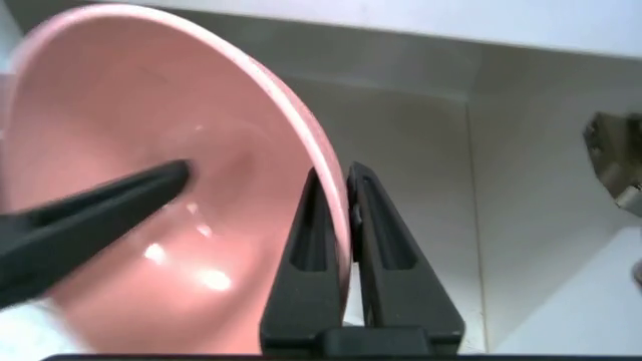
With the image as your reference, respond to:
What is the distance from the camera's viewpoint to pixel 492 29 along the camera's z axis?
0.167 metres

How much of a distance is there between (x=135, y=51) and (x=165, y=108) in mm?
33

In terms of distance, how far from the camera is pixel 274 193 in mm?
153

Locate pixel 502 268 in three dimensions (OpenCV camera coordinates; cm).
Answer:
(17.6, 8.5, 31.5)

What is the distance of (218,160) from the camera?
0.529 ft

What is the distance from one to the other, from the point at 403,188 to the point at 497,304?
197 millimetres

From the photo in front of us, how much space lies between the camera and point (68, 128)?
0.140 meters

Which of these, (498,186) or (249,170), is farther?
(498,186)

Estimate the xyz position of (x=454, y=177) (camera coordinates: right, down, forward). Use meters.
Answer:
(0.198, -0.004, 0.482)

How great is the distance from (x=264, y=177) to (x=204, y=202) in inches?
1.54

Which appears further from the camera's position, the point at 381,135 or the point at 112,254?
the point at 381,135

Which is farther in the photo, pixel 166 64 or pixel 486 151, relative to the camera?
pixel 486 151

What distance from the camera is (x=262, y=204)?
0.159 meters

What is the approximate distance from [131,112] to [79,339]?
100 mm

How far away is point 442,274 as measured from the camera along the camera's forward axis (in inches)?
14.78

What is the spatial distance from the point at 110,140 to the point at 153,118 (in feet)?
0.075

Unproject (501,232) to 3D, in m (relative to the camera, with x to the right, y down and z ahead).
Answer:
(0.186, 0.053, 0.335)

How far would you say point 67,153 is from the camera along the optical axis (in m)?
0.144

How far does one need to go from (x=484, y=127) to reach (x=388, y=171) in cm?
15.1

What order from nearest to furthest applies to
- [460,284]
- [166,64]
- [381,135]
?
[166,64]
[460,284]
[381,135]

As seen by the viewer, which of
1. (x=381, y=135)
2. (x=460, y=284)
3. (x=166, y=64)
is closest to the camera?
(x=166, y=64)

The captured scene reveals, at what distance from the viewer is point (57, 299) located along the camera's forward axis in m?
0.139

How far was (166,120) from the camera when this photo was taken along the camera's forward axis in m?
0.154
